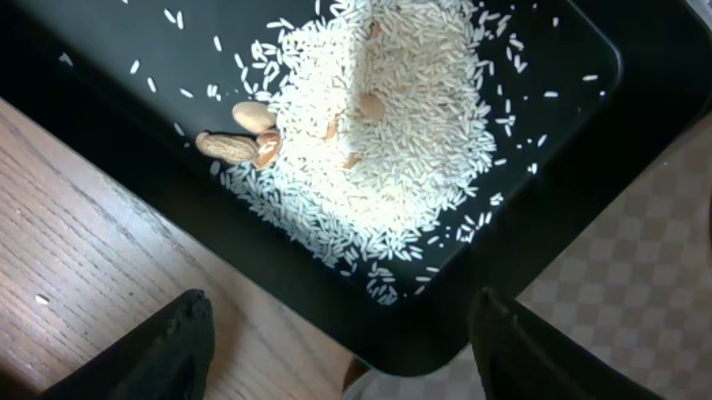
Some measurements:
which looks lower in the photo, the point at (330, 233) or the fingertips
The fingertips.
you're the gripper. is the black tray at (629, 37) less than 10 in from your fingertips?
Yes.
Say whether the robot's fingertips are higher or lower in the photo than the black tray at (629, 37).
Lower.
